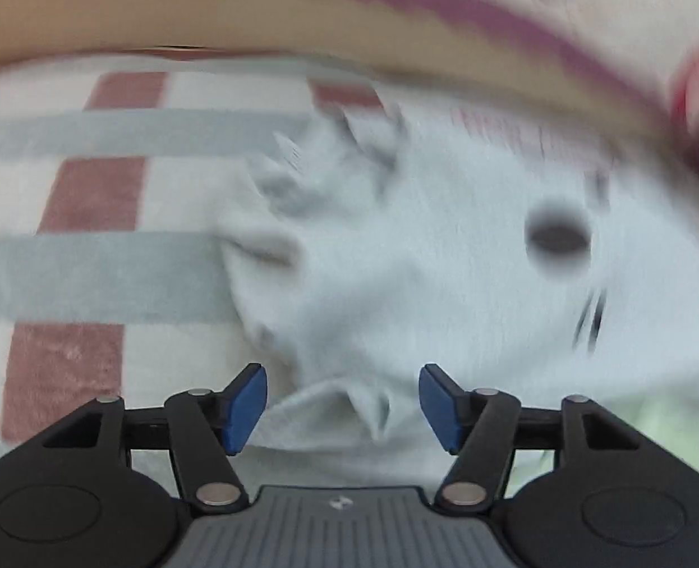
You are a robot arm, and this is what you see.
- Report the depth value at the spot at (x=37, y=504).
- Approximately 0.046 meters
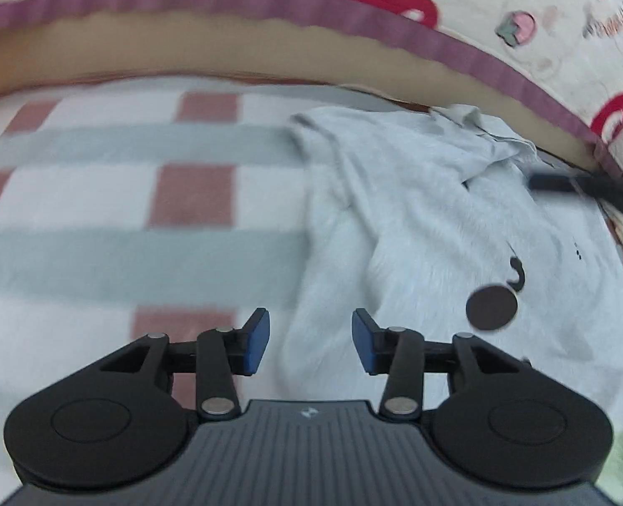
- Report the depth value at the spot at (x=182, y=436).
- Approximately 0.048 meters
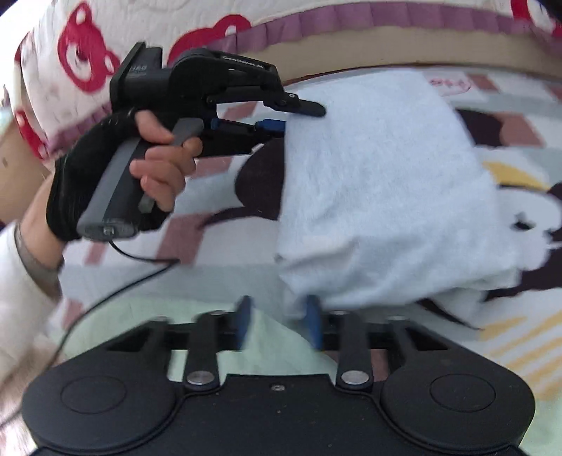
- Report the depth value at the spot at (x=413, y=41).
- Approximately 0.288 meters
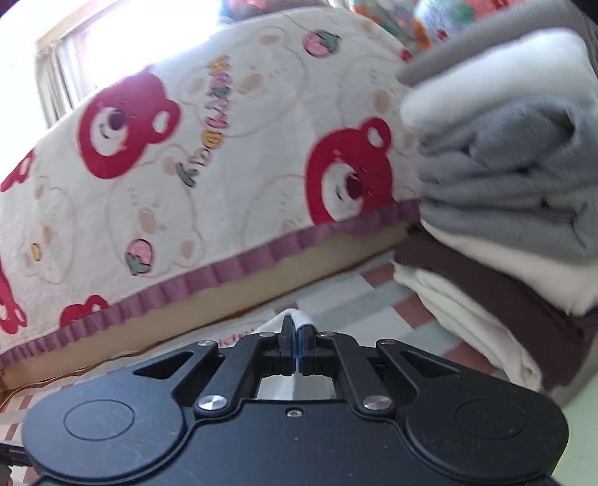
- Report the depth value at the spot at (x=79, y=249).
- Approximately 0.465 meters
